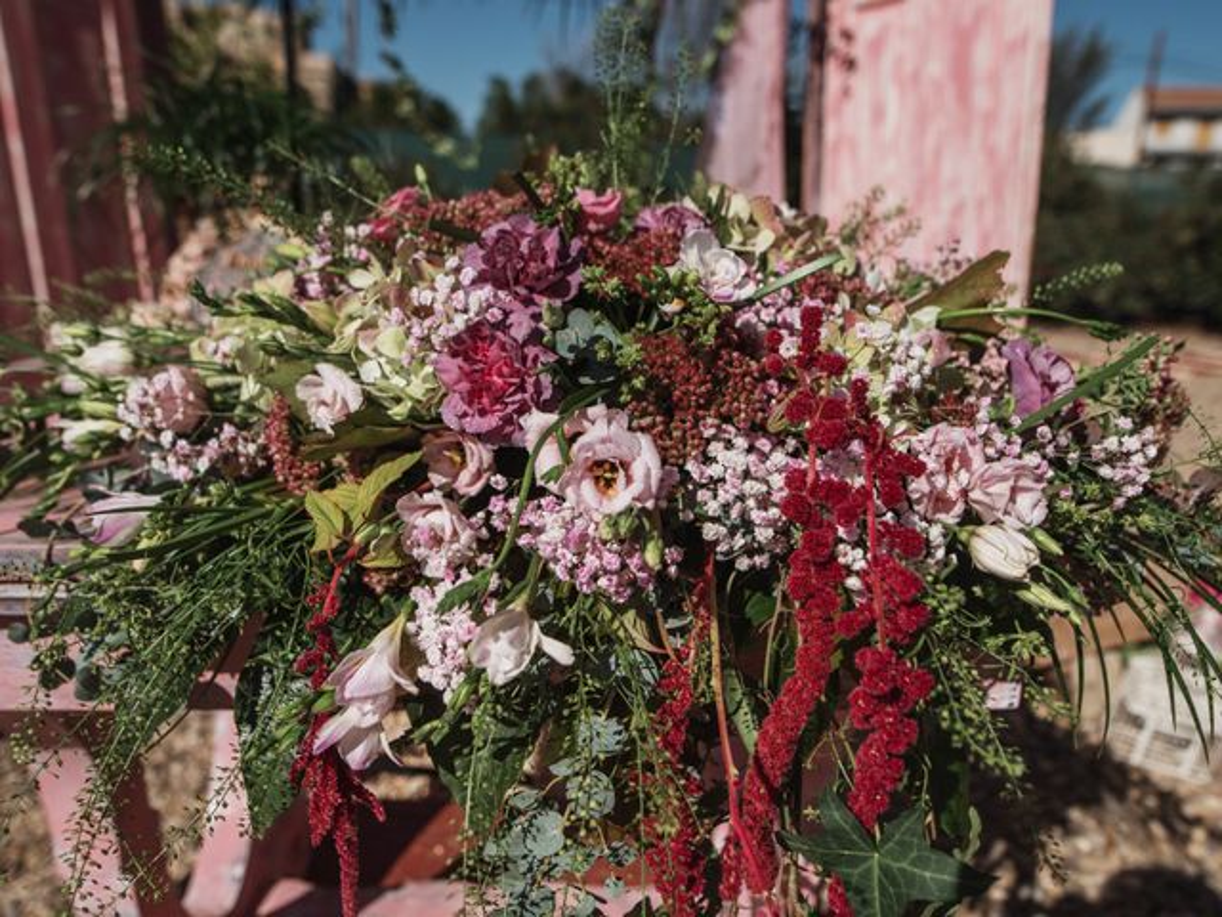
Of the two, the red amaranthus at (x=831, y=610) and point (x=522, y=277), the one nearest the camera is the red amaranthus at (x=831, y=610).
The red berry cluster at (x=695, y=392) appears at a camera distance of 68.0 centimetres.
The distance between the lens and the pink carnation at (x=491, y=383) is 67.5 centimetres.
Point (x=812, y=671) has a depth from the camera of 60.5 centimetres.
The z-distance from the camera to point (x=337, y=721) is 66.0 centimetres.
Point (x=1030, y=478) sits 67.8 centimetres from the camera.
